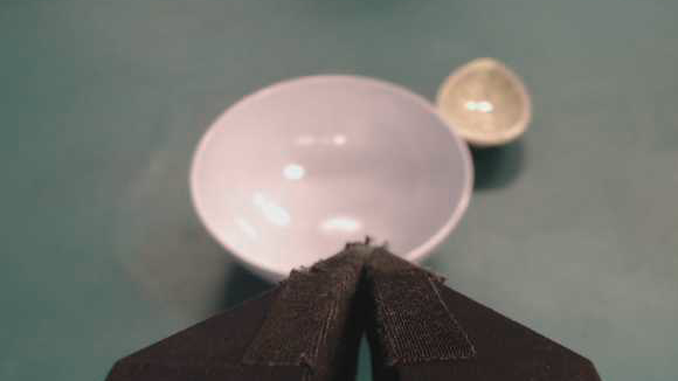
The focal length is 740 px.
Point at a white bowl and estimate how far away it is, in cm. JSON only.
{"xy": [316, 165], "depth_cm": 41.8}
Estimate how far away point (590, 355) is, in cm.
36.2
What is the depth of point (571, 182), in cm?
43.5
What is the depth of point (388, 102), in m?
0.409
